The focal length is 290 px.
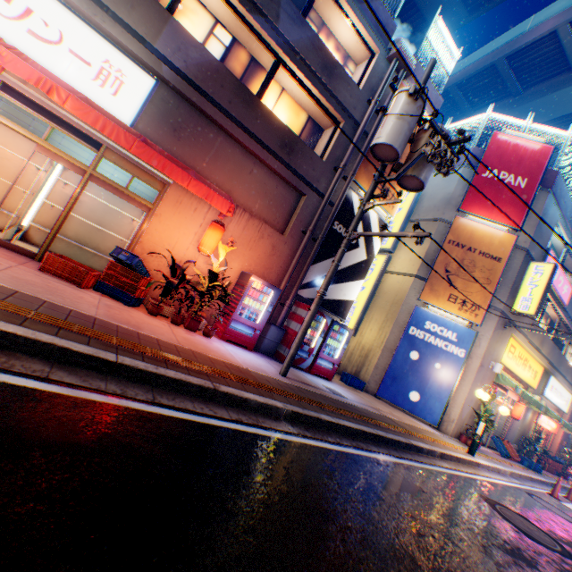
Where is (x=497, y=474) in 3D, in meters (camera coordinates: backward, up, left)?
(-9.77, -6.43, -7.22)

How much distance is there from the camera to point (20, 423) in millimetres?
2156

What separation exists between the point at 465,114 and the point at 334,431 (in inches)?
1200

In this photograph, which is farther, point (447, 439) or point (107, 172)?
point (447, 439)

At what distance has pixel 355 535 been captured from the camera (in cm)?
279

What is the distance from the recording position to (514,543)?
179 inches

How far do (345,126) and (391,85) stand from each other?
106 inches

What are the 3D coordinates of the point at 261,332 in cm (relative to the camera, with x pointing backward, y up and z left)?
(-918, -151, 79)

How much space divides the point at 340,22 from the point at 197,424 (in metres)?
13.0

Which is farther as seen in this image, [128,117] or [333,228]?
[333,228]

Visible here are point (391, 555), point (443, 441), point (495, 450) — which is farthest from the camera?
point (495, 450)

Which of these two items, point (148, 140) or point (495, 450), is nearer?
point (148, 140)

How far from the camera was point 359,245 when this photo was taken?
11.0 metres

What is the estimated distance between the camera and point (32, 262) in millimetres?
6281

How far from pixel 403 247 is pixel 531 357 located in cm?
913

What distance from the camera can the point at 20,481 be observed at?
5.69 ft

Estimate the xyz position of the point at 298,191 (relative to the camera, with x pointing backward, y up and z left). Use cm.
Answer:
(-973, 321, -44)

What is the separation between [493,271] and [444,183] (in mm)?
4931

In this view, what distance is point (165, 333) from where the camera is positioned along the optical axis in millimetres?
5844

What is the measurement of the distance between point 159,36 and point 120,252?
5.40 m

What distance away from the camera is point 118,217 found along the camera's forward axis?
343 inches

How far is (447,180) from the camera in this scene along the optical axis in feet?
46.6

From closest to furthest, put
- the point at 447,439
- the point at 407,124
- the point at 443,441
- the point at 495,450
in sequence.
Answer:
1. the point at 407,124
2. the point at 443,441
3. the point at 447,439
4. the point at 495,450
